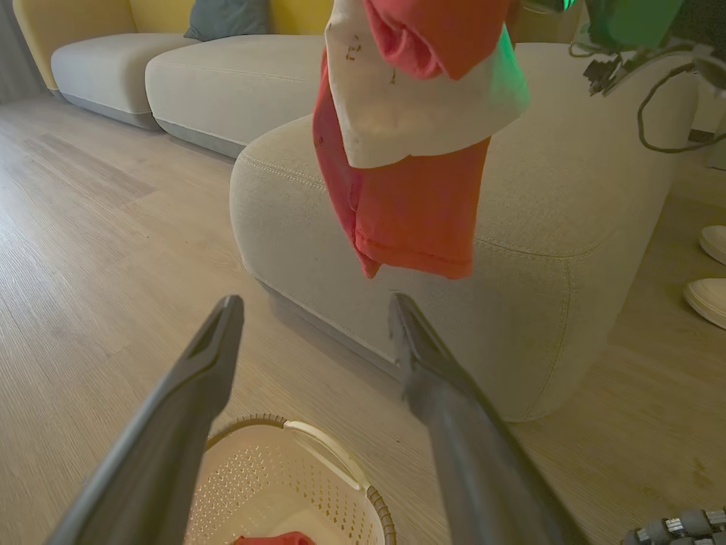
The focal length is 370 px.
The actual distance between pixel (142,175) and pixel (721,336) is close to 1.667 m.
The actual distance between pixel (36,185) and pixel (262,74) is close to 1.009 m.
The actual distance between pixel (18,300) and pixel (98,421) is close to 0.473 m.
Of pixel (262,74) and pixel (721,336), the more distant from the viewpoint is pixel (262,74).
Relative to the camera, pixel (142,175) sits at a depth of 1.290 m.
